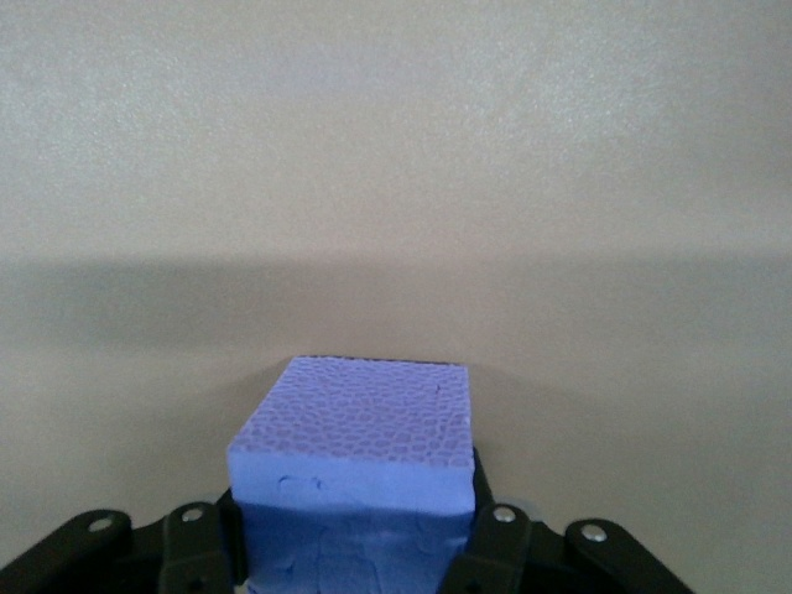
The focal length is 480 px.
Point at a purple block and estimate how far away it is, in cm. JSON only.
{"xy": [350, 463], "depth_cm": 11.0}
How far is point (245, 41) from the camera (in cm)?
14.1
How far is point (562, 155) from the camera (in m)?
0.15
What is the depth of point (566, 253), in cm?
15.4
